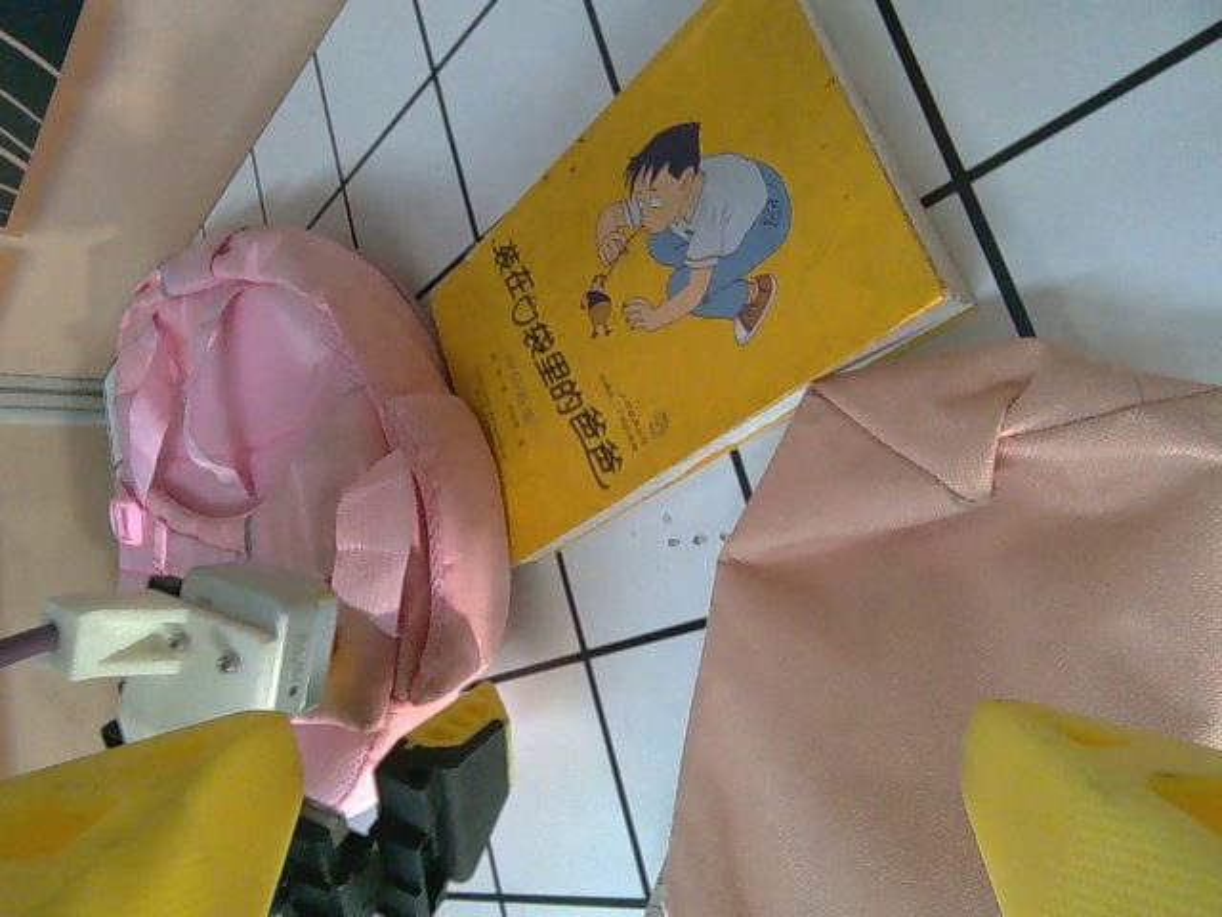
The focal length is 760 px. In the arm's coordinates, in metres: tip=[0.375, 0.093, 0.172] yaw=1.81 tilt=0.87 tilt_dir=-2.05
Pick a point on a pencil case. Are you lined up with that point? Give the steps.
Pencil case: at (953, 575)
Where the gripper would land if it went straight down: (952, 628)
Offset right in the image ≈ 0.000 m
Offset up in the image ≈ 0.012 m
Image right, in the arm's axes = (cos(yaw), sin(yaw)) = (cos(1.81), sin(1.81)) = (-0.237, 0.972)
Image up, in the arm's axes = (-sin(yaw), cos(yaw)) = (-0.972, -0.237)
Move = offset right · image right + offset up · image up = 0.000 · (-0.237, 0.972) + 0.012 · (-0.972, -0.237) = (-0.012, -0.003) m
Target = tip + move = (0.375, 0.093) + (-0.012, -0.003) = (0.363, 0.090) m
Length of the move = √((-0.012)² + (-0.003)²) = 0.012 m
Lined up (within 0.02 m)? 0.012 < 0.02, so yes
